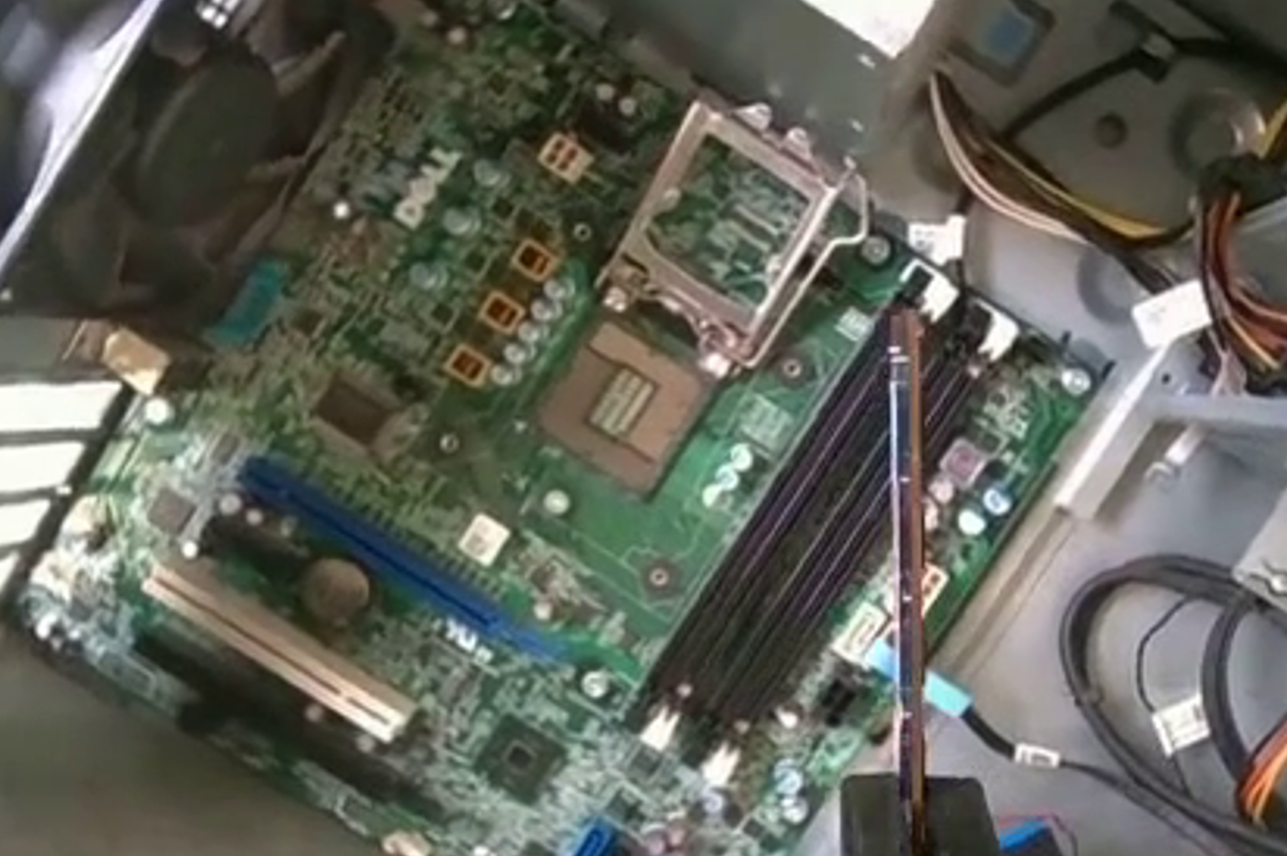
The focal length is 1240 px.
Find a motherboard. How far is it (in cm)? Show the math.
Location: (495, 542)
Edges: (347, 822), (783, 141)
Apparent span = √((783 - 347)² + (822 - 141)²) = 809 px
Actual span ≈ 24.7 cm
Depth = focal length · actual span / apparent span = 1240 · 24.7 / 809 = 37.9 cm
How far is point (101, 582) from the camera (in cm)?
37.7
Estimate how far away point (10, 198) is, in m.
0.233
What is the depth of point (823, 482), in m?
0.370
